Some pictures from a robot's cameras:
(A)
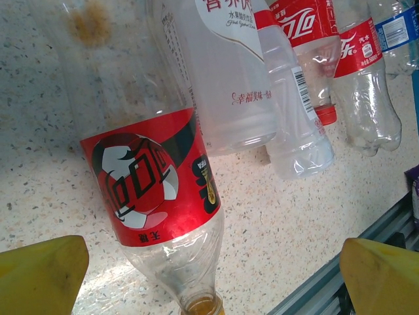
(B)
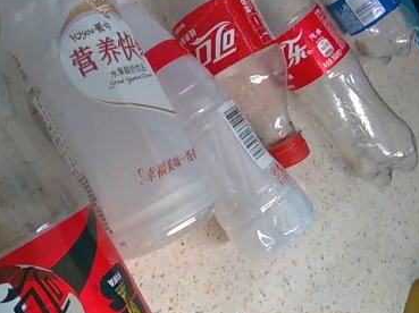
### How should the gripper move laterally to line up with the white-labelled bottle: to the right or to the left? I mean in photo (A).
right

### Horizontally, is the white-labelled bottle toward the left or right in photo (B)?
left

